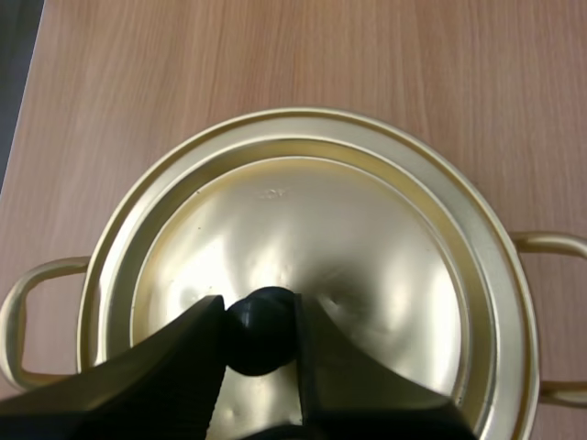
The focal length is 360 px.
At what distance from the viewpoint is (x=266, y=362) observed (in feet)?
0.372

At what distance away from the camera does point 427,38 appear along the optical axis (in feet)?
0.654

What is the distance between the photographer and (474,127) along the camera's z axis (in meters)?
0.187

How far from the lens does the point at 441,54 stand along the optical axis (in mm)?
196

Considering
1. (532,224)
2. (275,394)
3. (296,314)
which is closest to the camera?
(296,314)

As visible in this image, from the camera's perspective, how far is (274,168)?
0.144m

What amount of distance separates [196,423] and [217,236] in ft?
0.233

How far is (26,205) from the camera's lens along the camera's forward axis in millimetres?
242

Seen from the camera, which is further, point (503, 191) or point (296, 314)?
point (503, 191)

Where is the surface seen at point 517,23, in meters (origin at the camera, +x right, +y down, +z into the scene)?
(0.117, -0.106, 0.190)

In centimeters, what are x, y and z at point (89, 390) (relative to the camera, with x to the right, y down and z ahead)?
(-3.6, 3.0, 6.1)

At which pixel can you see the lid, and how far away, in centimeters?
(321,238), 13.9 centimeters

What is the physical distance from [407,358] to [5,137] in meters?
0.301

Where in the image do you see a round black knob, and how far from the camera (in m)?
[260,334], 0.112 m

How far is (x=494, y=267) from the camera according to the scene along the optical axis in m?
0.107

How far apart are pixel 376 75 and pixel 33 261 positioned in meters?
0.248

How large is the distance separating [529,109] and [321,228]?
133 mm

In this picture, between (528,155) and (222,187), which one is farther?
(528,155)

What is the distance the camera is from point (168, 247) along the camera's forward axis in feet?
0.491
